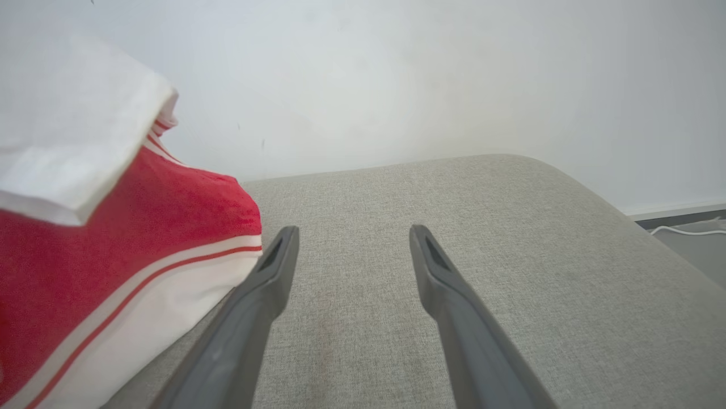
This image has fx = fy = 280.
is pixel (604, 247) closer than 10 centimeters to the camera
No
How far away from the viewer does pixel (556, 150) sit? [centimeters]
53.6
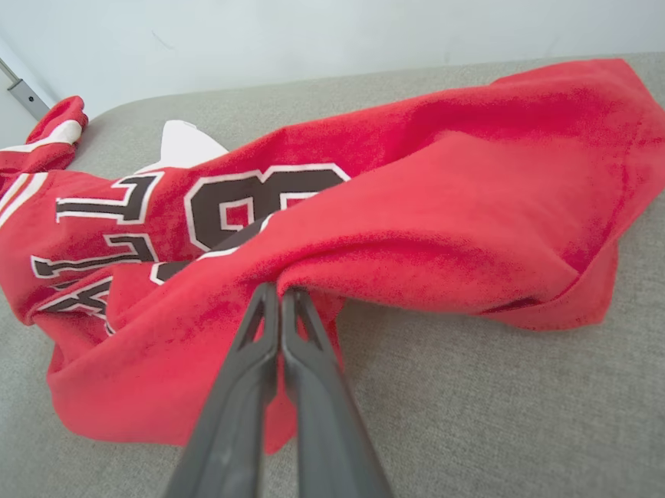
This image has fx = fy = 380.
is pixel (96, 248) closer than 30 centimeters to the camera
Yes
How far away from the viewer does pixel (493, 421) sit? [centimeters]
12.7
